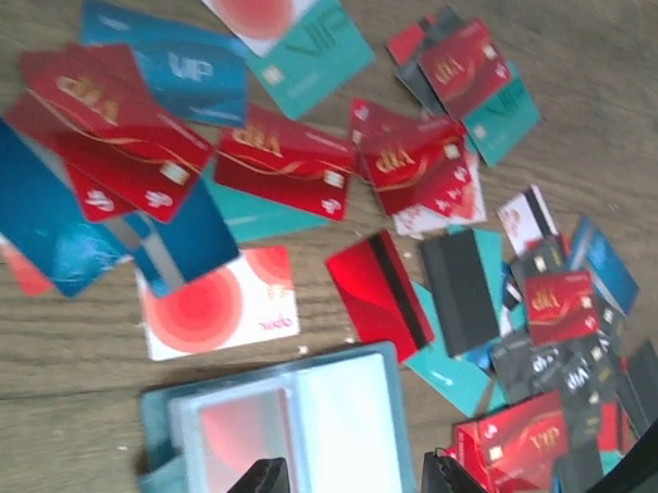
Physically, the red VIP card located at x=279, y=160 is about 8 centimetres in length.
The estimated depth of the teal card located at x=321, y=53 from the camera is 32 centimetres.
